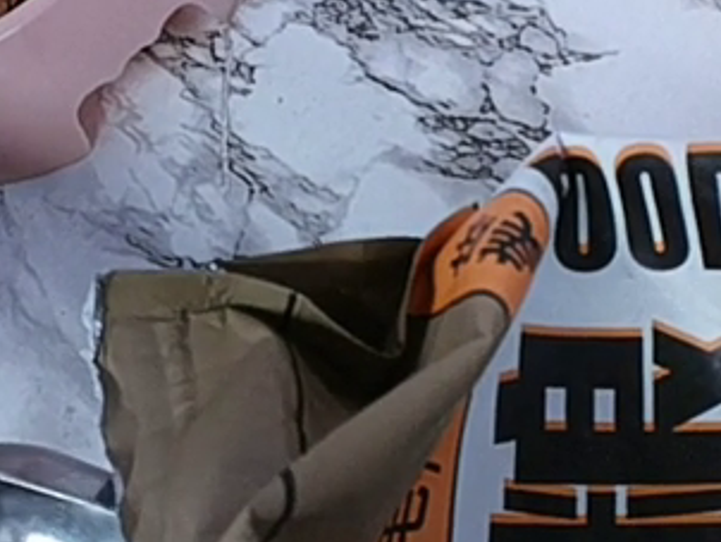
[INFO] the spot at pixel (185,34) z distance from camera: 0.258 m
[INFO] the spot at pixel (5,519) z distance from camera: 0.127 m
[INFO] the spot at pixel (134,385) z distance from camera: 0.105 m
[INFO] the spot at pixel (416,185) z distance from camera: 0.226 m
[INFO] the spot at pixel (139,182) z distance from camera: 0.243 m
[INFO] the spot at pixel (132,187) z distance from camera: 0.243 m
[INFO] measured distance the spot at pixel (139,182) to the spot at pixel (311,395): 0.155 m
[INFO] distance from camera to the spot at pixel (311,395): 0.107 m
